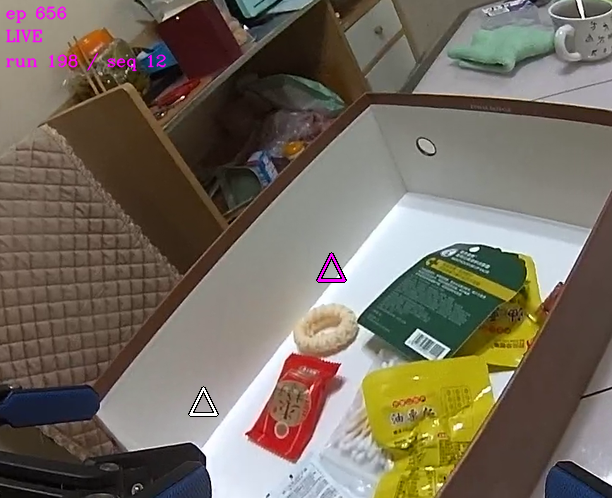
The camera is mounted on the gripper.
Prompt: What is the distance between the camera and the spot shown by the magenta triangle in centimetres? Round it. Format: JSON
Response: {"answer_cm": 46}

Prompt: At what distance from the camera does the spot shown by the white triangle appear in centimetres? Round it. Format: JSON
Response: {"answer_cm": 39}

